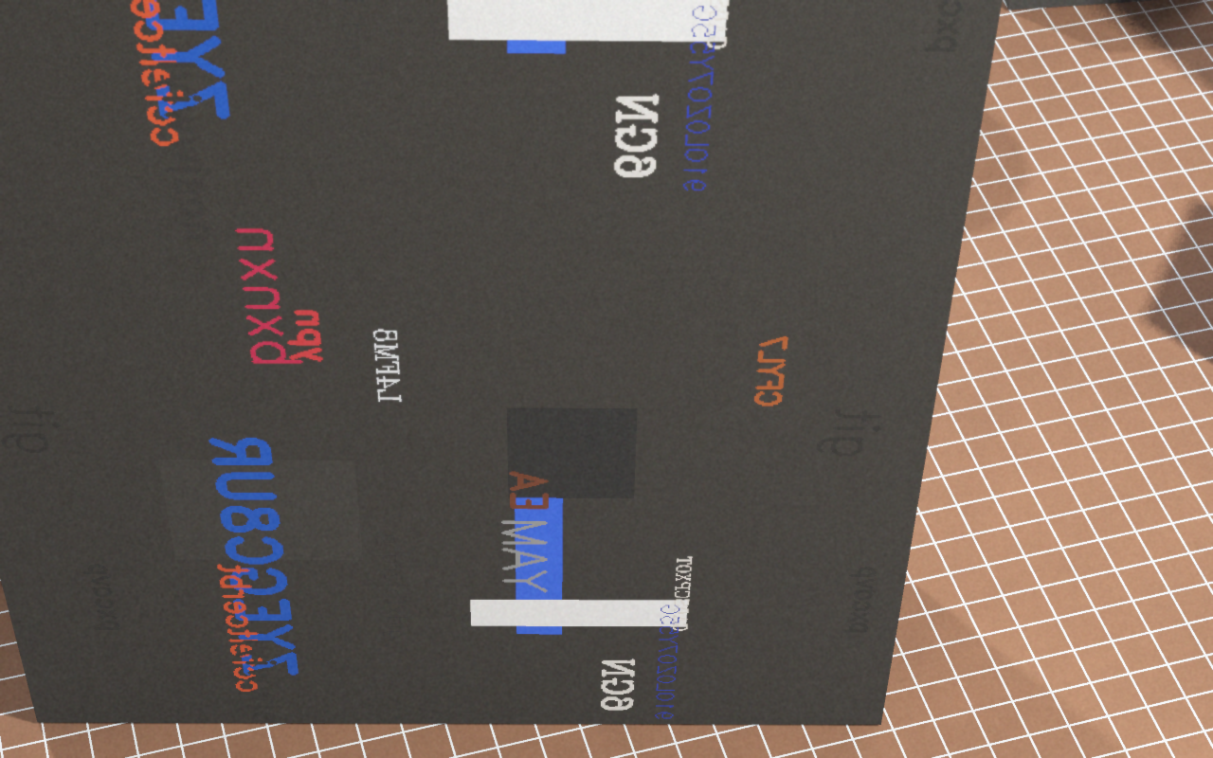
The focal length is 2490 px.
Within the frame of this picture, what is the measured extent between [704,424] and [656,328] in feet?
0.105

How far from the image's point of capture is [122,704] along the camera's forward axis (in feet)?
2.009

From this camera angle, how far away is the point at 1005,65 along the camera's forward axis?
2.623 ft

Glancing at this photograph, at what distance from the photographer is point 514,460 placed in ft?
1.796

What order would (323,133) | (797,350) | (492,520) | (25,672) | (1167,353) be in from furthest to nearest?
(1167,353)
(25,672)
(492,520)
(797,350)
(323,133)

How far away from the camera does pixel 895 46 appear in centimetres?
46.3

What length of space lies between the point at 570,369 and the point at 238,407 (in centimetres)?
7.2

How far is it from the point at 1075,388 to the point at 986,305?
1.54 inches

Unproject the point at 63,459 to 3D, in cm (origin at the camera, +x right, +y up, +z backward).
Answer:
(-11.9, -1.8, -54.6)

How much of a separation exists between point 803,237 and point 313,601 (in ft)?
0.522

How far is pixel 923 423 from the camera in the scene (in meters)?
0.539

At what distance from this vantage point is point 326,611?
586 mm

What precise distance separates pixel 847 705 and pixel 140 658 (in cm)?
17.3

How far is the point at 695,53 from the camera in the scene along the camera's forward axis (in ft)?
1.522

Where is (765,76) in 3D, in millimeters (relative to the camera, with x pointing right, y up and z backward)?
(30, 57, -468)

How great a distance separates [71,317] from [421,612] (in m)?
0.120

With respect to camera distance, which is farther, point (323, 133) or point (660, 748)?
point (660, 748)

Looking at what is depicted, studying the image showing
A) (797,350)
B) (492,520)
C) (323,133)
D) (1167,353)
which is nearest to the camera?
(323,133)

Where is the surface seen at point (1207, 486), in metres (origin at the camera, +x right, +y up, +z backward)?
(0.164, -0.029, -0.678)

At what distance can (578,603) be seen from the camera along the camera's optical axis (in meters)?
0.584

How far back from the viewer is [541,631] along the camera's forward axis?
59.2 cm
